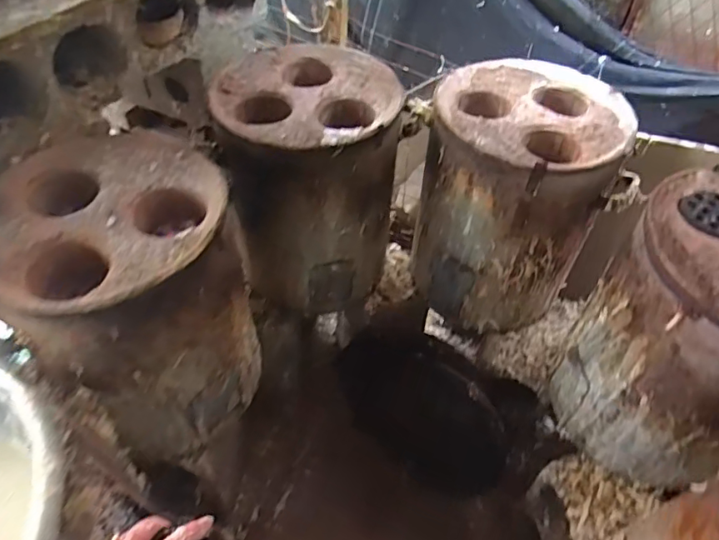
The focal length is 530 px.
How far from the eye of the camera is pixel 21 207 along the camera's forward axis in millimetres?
787

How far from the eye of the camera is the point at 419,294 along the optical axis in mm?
1271

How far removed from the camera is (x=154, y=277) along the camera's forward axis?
2.273 ft

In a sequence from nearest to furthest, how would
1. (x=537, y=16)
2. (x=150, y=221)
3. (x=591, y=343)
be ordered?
(x=150, y=221) < (x=591, y=343) < (x=537, y=16)

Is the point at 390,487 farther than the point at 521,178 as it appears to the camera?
Yes

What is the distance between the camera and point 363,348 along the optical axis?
130.0 centimetres

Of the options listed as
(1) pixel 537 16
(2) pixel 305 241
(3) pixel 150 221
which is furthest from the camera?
(1) pixel 537 16

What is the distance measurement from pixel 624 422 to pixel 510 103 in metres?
0.635

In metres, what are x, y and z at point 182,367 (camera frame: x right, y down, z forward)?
(-0.276, 0.152, 0.823)

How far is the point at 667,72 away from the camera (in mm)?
1456

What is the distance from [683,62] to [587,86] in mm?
746

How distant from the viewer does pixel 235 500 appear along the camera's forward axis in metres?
1.294

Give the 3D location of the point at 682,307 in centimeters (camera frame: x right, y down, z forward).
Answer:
(44.4, 5.2, 72.4)

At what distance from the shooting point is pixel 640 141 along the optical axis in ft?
3.394

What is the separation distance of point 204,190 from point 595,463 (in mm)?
884

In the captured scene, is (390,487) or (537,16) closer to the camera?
(390,487)

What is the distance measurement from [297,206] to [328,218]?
0.066m

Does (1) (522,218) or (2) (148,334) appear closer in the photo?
(2) (148,334)

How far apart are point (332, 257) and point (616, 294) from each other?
0.535 m

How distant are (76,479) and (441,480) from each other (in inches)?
32.62

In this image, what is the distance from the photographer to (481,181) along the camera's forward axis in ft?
3.099

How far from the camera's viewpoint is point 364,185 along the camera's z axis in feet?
3.239

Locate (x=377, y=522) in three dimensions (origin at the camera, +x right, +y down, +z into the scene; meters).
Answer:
(0.044, 0.610, 1.267)
